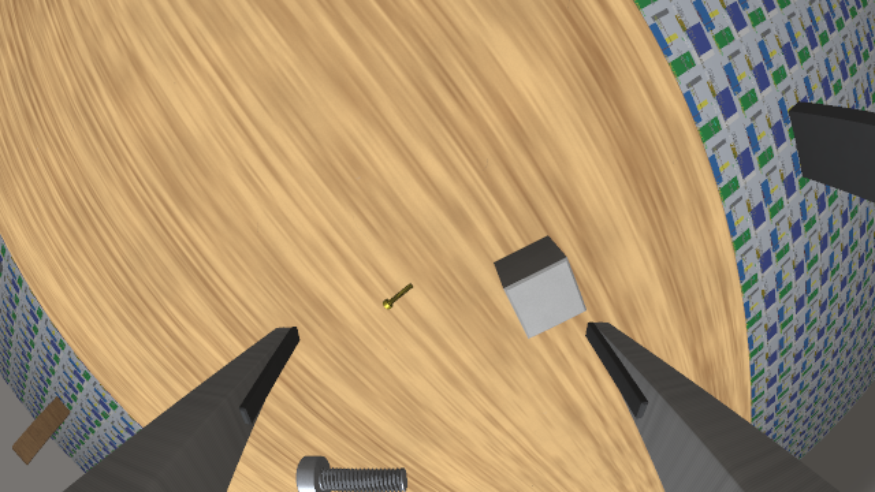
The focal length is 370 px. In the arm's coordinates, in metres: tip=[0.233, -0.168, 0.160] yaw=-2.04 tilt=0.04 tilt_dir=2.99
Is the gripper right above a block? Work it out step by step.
Block: pixel (540, 286)
Going straight down, the gripper lands at: (438, 242)
Gap right in the image ≈ 0.046 m
Gap up in the image ≈ -0.010 m
Image right, in the arm's axes = (cos(yaw), sin(yaw)) = (cos(-2.04), sin(-2.04)) = (-0.452, -0.892)
Image up, in the arm's axes = (-sin(yaw), cos(yaw)) = (0.892, -0.452)
Move = gap right × image right + gap up × image up = 0.046 × (-0.452, -0.892) + (-0.010) × (0.892, -0.452) = (-0.030, -0.037) m
Goal = tip + move = (0.233, -0.168) + (-0.030, -0.037) = (0.203, -0.205) m
Distance to move = √((-0.030)² + (-0.037)²) = 0.048 m
Lined up (within 0.02 m)? 0.048 ≥ 0.02, so no
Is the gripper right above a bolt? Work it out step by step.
Bolt: pixel (397, 297)
Going straight down, the gripper lands at: (438, 242)
Gap right in the image ≈ -0.022 m
Gap up in the image ≈ -0.029 m
Image right, in the arm's axes = (cos(yaw), sin(yaw)) = (cos(-2.04), sin(-2.04)) = (-0.452, -0.892)
Image up, in the arm's axes = (-sin(yaw), cos(yaw)) = (0.892, -0.452)
Move = gap right × image right + gap up × image up = -0.022 × (-0.452, -0.892) + (-0.029) × (0.892, -0.452) = (-0.016, 0.033) m
Goal = tip + move = (0.233, -0.168) + (-0.016, 0.033) = (0.217, -0.135) m
Distance to move = √((-0.016)² + 0.033²) = 0.037 m
Lined up (within 0.02 m)? 0.037 ≥ 0.02, so no
